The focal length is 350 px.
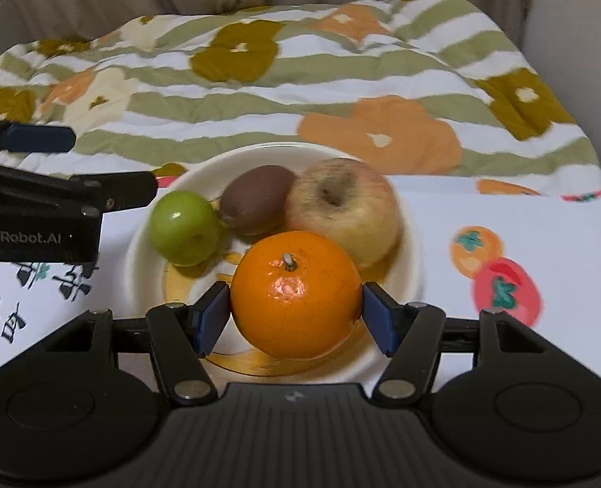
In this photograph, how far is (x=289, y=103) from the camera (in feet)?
2.13

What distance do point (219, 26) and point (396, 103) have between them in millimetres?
596

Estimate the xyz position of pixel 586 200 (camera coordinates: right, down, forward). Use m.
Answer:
(0.282, -0.033, 0.254)

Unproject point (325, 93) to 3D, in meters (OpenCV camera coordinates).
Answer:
(0.051, -0.296, 0.641)

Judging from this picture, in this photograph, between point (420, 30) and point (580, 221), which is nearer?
point (580, 221)

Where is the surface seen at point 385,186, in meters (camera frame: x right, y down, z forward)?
(0.051, -0.034, 0.201)

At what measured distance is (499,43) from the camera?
657 millimetres

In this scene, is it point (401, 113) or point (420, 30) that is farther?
point (420, 30)

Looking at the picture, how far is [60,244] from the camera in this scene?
0.325 ft

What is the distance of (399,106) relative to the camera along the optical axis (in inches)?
23.42

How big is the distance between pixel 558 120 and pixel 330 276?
0.66 m

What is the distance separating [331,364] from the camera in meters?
0.19

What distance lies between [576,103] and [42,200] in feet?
3.81

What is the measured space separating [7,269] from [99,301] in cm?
14.8

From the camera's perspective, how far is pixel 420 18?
76.1cm

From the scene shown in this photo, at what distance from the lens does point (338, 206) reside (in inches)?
7.82

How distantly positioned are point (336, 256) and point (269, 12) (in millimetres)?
1095

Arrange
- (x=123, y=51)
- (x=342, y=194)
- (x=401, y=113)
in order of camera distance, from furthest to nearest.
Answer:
(x=123, y=51), (x=401, y=113), (x=342, y=194)

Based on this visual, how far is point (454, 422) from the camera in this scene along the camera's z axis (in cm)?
4.9

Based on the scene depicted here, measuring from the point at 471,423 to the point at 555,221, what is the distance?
11.17 inches

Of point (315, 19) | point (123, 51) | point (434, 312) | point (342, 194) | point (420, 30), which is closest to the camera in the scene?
point (434, 312)

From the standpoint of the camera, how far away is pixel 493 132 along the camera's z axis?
0.54 metres

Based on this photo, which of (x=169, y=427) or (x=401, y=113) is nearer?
(x=169, y=427)
